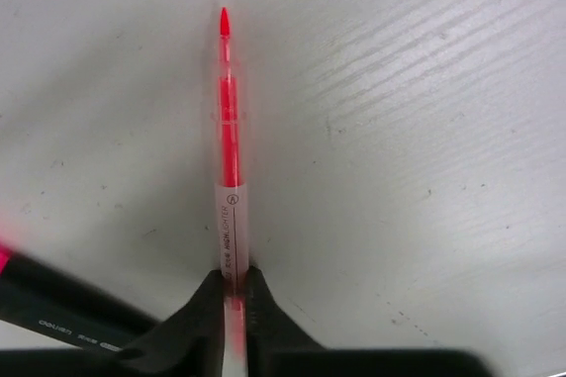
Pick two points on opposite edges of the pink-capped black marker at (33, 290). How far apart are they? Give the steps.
Physical size ≈ 2.4 cm
Opposite edges: (18, 325), (45, 266)
Apparent size = √((45 − 18)² + (325 − 266)²) = 65 px
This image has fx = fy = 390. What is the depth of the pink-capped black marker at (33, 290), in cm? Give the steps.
Distance = focal length × physical size / apparent size = 390 × 2.4 / 65 = 14.4 cm
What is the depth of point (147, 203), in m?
0.128
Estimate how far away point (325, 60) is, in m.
0.100
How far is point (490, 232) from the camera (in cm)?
13.6
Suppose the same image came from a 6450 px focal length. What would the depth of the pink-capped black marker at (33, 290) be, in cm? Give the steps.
Distance = focal length × physical size / apparent size = 6450 × 2.4 / 65 = 238.2 cm
